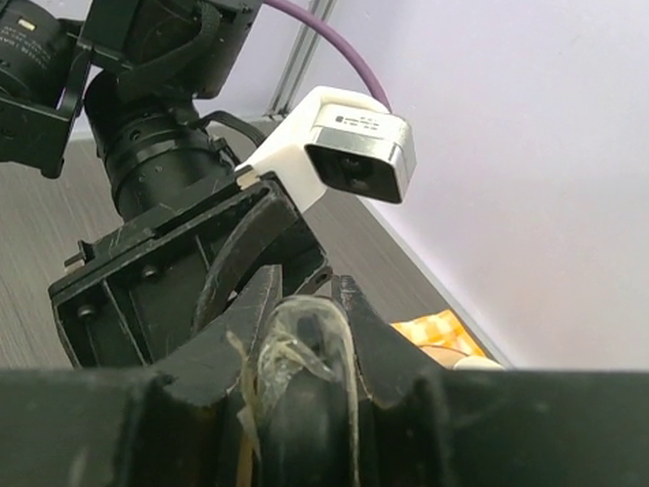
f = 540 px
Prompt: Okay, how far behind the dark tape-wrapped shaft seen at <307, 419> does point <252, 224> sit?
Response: 12.8cm

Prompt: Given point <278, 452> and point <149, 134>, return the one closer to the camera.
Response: point <278, 452>

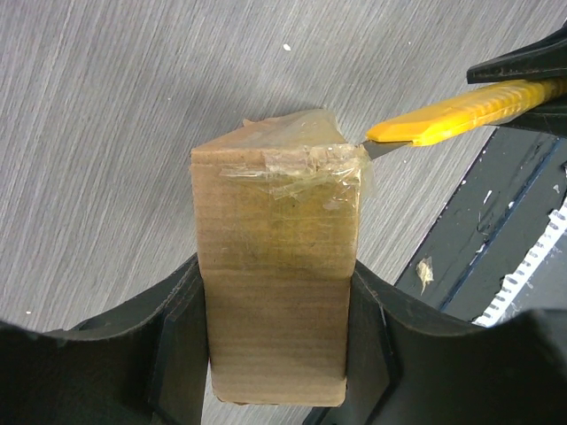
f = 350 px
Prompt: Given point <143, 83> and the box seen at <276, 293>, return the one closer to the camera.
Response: the box seen at <276, 293>

